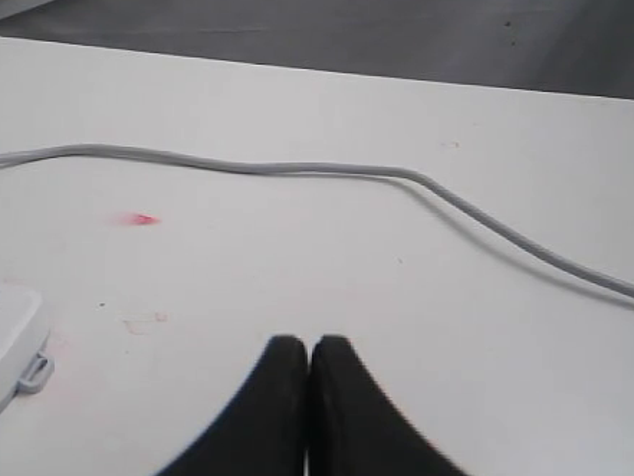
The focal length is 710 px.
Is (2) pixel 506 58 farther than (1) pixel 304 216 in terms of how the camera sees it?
Yes

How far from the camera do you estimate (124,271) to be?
43.0cm

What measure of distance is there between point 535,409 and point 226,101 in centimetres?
39.6

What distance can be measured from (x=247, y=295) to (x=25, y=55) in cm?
45.0

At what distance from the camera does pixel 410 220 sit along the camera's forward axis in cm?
48.8

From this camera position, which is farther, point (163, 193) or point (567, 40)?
point (567, 40)

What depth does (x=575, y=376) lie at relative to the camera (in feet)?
1.238

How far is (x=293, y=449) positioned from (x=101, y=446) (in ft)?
0.878

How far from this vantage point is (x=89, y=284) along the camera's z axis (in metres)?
0.419

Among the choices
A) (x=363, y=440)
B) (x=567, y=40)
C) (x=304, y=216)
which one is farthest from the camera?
(x=567, y=40)

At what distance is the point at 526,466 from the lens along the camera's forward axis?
0.328 meters

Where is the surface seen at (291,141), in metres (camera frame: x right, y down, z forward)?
(-0.021, -0.079, 0.576)

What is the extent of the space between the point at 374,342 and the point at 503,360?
0.069 metres

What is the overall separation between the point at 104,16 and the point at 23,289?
1.036 meters

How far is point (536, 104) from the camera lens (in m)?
0.655

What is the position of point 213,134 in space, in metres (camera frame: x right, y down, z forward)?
(-0.085, -0.085, 0.581)

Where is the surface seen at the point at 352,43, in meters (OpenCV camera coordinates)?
(0.063, -0.341, 1.244)

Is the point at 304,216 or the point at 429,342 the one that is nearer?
the point at 429,342

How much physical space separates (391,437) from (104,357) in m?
0.314

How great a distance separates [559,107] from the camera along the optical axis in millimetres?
651

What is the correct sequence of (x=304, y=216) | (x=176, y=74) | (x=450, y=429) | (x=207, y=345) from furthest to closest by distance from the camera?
(x=176, y=74) > (x=304, y=216) > (x=207, y=345) > (x=450, y=429)

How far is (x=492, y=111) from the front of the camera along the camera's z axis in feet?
2.097

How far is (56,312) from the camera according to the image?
1.303 ft
